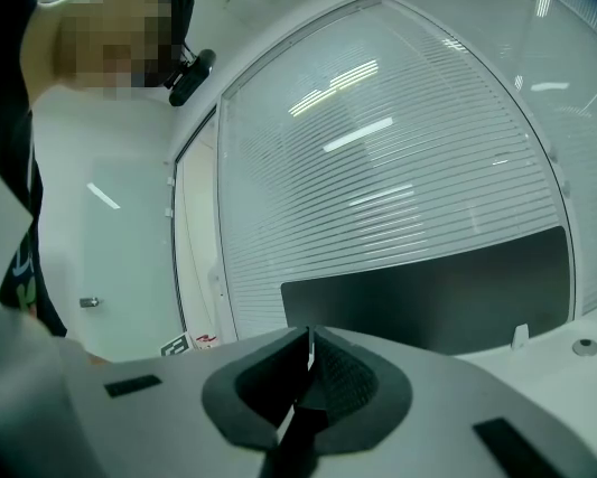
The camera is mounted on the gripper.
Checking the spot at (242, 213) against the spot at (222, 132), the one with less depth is the spot at (242, 213).
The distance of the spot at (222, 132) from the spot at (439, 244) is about one thousand two hundred twenty-two millimetres.
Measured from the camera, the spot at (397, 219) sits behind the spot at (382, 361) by three hundred twenty-nine millimetres.
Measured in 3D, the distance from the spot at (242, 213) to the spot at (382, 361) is seven hundred forty-nine millimetres.
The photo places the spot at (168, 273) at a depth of one thousand three hundred three millimetres.
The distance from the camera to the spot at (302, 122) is five hundred seventy-one millimetres.
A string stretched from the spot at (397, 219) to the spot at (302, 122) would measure four hundred ninety-four millimetres.
